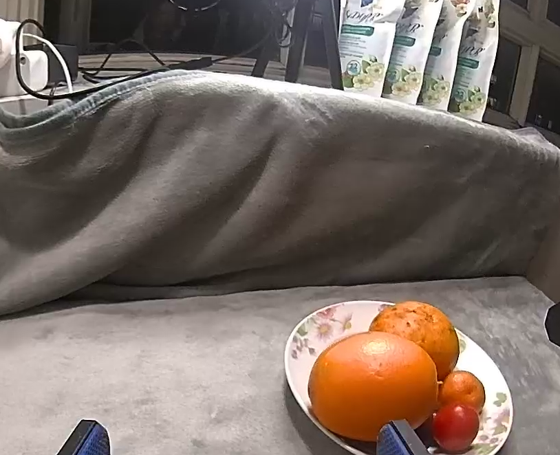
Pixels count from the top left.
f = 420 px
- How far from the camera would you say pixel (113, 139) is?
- About 31.8 cm.
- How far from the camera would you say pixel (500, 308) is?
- About 44.6 cm.
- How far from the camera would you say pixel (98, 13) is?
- About 93.1 cm.
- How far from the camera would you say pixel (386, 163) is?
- About 40.5 cm.
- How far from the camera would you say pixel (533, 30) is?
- About 122.9 cm.
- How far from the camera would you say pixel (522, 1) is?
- About 120.8 cm.
